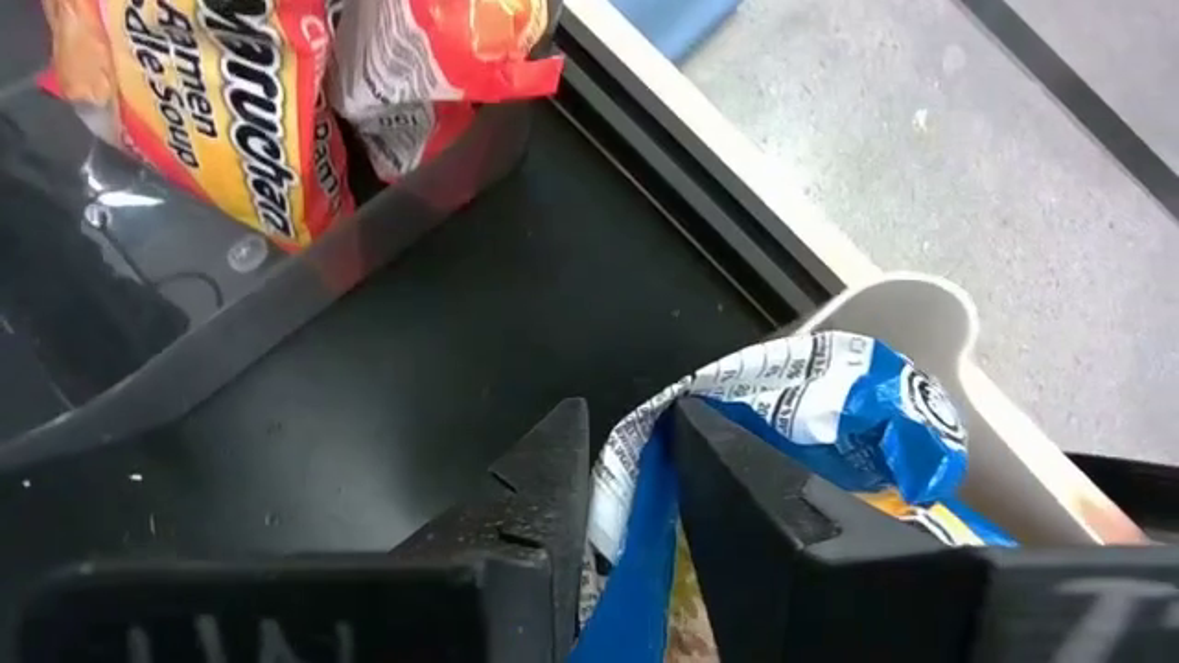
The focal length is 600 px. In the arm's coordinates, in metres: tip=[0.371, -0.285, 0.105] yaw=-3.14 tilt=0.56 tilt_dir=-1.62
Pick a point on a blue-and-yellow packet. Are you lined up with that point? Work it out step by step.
Blue-and-yellow packet: pixel (839, 415)
Where the gripper would land: (642, 428)
Error right in the image ≈ 0.032 m
Error up in the image ≈ 0.003 m
Image right, in the arm's axes = (cos(yaw), sin(yaw)) = (cos(-3.14), sin(-3.14)) = (-1.000, -0.002)
Image up, in the arm's axes = (-sin(yaw), cos(yaw)) = (0.002, -1.000)
Move = error right · image right + error up · image up = 0.032 · (-1.000, -0.002) + 0.003 · (0.002, -1.000) = (-0.032, -0.003) m
Goal = tip + move = (0.371, -0.285) + (-0.032, -0.003) = (0.339, -0.288) m
Length of the move = √((-0.032)² + (-0.003)²) = 0.032 m
Lined up (within 0.02 m)? 0.032 ≥ 0.02, so no
